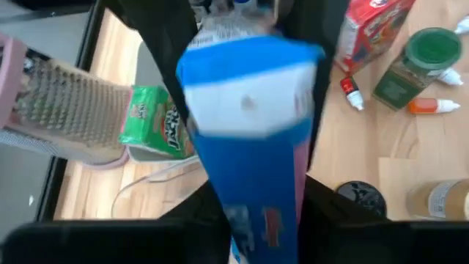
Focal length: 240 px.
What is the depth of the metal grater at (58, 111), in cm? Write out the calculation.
Real size ≈ 12.8 cm
Edges: (48, 153), (70, 66)
Apparent size = √((70 − 48)² + (153 − 66)²) = 90 px
Distance = focal length × real size / apparent size = 240 × 12.8 / 90 = 34.1 cm
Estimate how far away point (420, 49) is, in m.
0.23
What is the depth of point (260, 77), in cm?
5.0
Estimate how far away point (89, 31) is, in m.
0.49
